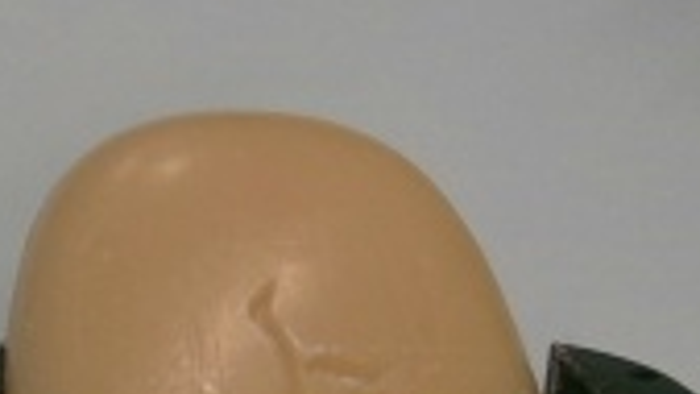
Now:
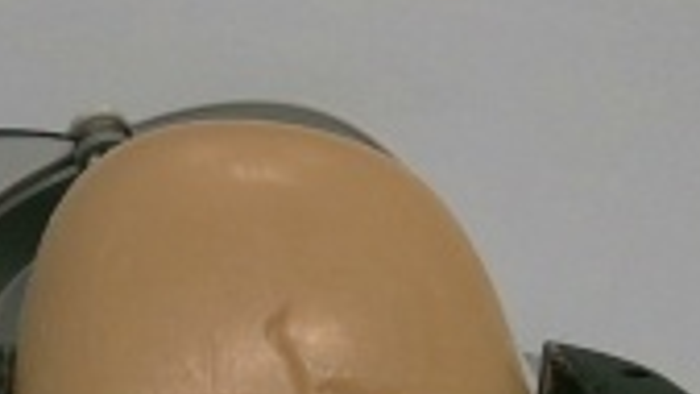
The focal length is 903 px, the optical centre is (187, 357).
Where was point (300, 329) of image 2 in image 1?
moved
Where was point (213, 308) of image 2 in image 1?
moved
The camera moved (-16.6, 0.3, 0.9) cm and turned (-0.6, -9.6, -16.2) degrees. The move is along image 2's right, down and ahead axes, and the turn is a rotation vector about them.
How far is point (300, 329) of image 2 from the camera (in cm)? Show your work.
In image 1: it moved, so can't triangulate
Depth by eye ≈ 8.8 cm
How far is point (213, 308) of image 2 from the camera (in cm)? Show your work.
In image 1: it moved, so can't triangulate
Depth by eye ≈ 8.9 cm
